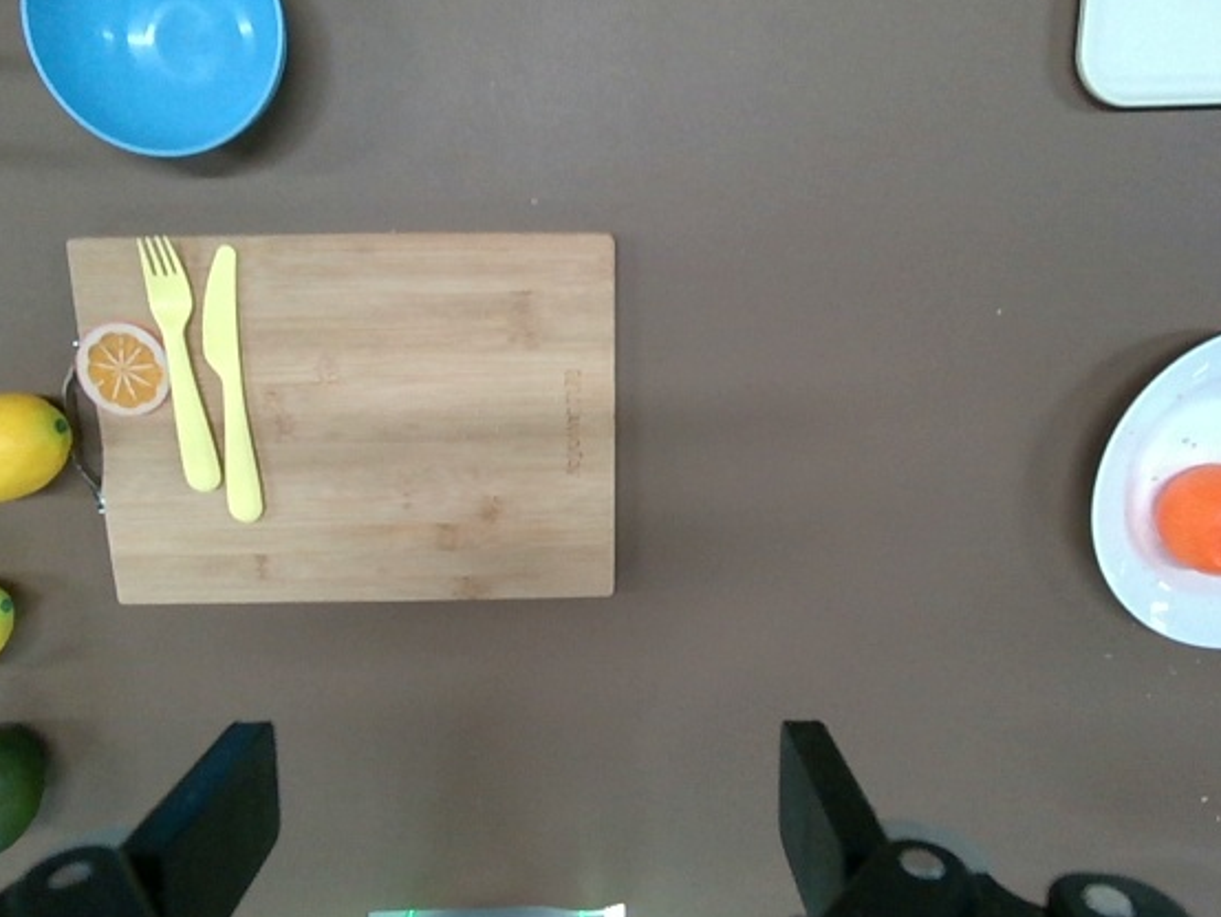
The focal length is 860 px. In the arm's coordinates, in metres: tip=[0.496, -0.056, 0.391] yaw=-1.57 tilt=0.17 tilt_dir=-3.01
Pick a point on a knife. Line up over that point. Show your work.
Knife: at (221, 303)
Spot straight below the gripper: (552, 360)
Error right in the picture ≈ -0.200 m
Error up in the picture ≈ 0.041 m
Picture right, in the arm's axes = (cos(yaw), sin(yaw)) = (cos(-1.57), sin(-1.57)) = (0.001, -1.000)
Picture up, in the arm's axes = (-sin(yaw), cos(yaw)) = (1.000, 0.001)
Move = error right · picture right + error up · picture up = -0.200 · (0.001, -1.000) + 0.041 · (1.000, 0.001) = (0.041, 0.200) m
Goal = tip + move = (0.496, -0.056) + (0.041, 0.200) = (0.537, 0.144) m
Length of the move = √(0.041² + 0.200²) = 0.204 m
Lined up already (within 0.02 m)? 0.204 ≥ 0.02, so no
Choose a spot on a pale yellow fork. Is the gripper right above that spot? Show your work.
Pale yellow fork: at (168, 287)
Spot straight below the gripper: (552, 360)
Error right in the picture ≈ -0.230 m
Error up in the picture ≈ 0.051 m
Picture right, in the arm's axes = (cos(yaw), sin(yaw)) = (cos(-1.57), sin(-1.57)) = (0.001, -1.000)
Picture up, in the arm's axes = (-sin(yaw), cos(yaw)) = (1.000, 0.001)
Move = error right · picture right + error up · picture up = -0.230 · (0.001, -1.000) + 0.051 · (1.000, 0.001) = (0.051, 0.230) m
Goal = tip + move = (0.496, -0.056) + (0.051, 0.230) = (0.547, 0.174) m
Length of the move = √(0.051² + 0.230²) = 0.236 m
Lined up (within 0.02 m)? 0.236 ≥ 0.02, so no
